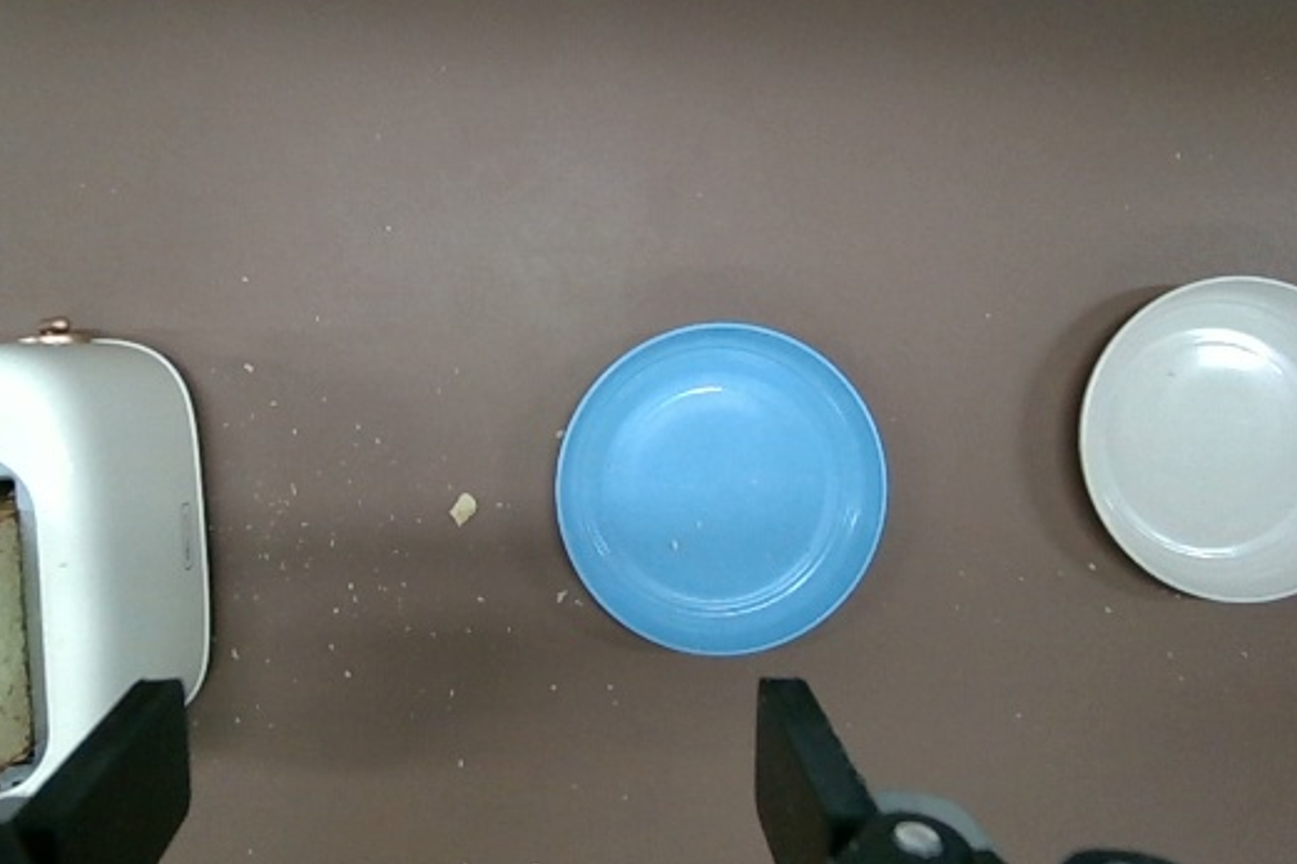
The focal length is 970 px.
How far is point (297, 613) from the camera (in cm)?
59.1
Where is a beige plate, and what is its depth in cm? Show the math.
Position in the image: (1213, 439)
Opposite edges: (1201, 282), (1201, 596)
Size in the image = 596 - 282 = 314 px
Physical size ~ 19.2 cm
Distance = focal length * physical size / size in the image = 970 * 19.2 / 314 = 59.3 cm
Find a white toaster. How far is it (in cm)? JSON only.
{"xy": [108, 476], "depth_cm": 45.7}
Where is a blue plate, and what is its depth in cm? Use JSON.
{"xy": [725, 486], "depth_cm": 59.0}
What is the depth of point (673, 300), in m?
0.599
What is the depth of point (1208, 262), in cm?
60.5
